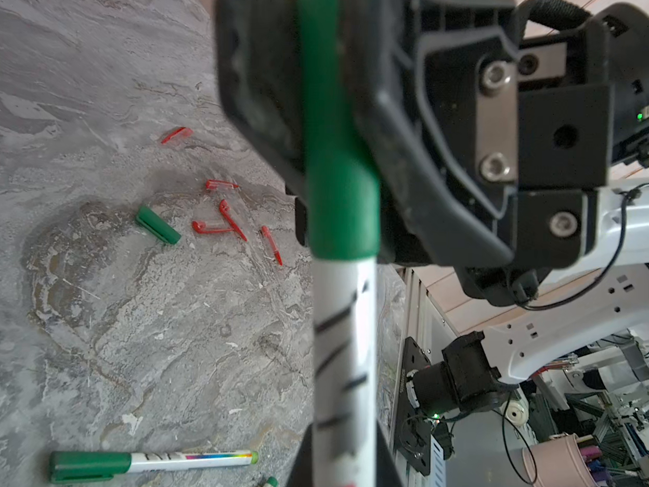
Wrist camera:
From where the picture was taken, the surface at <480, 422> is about 677 mm away.
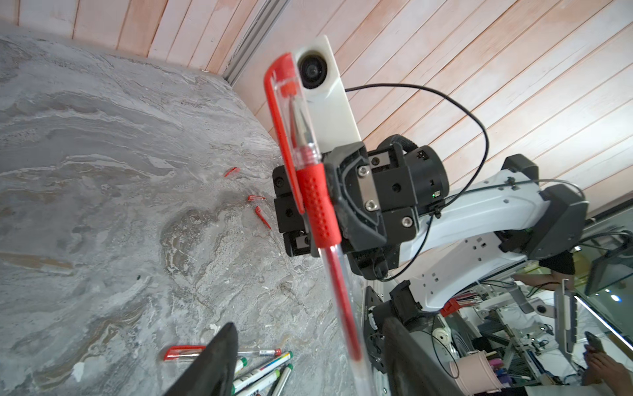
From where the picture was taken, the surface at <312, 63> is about 144 mm away.
